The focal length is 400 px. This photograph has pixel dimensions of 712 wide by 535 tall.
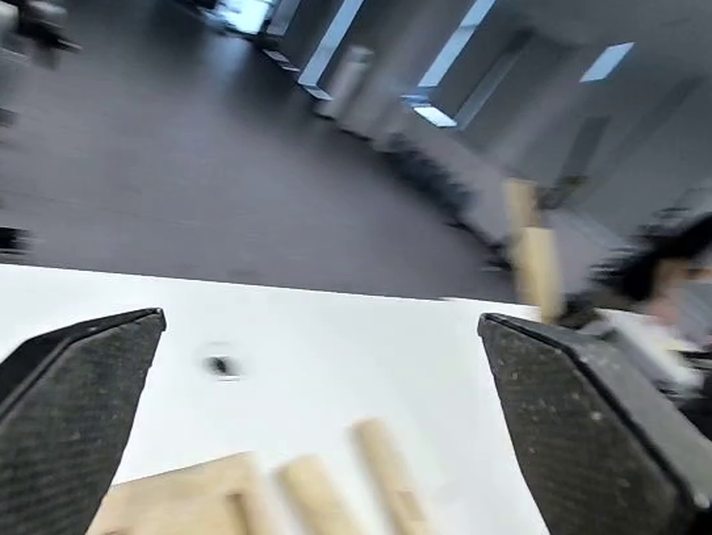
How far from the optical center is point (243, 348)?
44.2cm

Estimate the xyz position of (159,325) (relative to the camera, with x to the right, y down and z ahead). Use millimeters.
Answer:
(-48, 14, 94)

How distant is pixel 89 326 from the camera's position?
0.232ft

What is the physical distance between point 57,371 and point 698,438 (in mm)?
92

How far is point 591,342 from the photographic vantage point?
7.1cm

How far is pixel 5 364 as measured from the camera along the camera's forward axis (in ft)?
0.19

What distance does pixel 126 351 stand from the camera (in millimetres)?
79

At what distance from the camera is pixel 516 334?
0.08 metres

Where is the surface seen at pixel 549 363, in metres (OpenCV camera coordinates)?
(0.034, 0.017, 0.071)

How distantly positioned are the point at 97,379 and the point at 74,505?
2.1 centimetres

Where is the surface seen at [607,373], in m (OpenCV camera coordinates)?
(0.039, 0.017, 0.063)

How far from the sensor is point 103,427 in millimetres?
70

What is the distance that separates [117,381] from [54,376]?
0.02 m

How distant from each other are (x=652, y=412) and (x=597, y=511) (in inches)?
0.67

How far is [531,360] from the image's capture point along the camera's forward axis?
77mm

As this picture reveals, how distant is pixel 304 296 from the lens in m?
0.59
